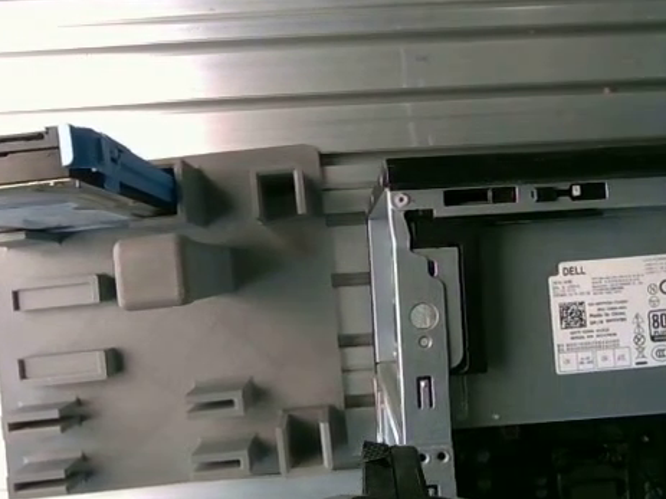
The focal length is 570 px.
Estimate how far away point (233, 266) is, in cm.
36.3
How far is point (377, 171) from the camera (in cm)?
37.4
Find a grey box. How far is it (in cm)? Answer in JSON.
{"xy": [521, 388], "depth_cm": 21.4}
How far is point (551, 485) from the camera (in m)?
0.347
